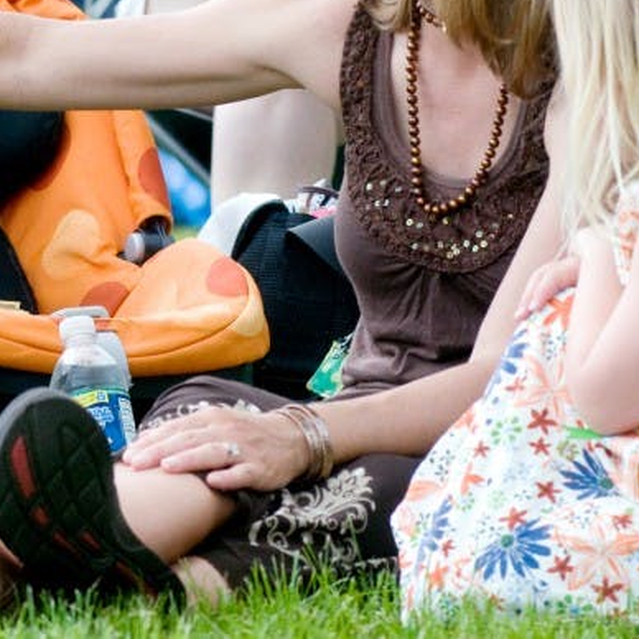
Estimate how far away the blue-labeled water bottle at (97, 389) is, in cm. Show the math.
Endpoints: (100, 309), (116, 456)
Real size: about 21.3 cm
Size in the image = sqrt((116 - 100)^2 + (456 - 309)^2) = 148 px
Focal length: about 4560 px
Depth = focal length * real size / size in the image = 4560 * 21.3 / 148 = 656.3 cm
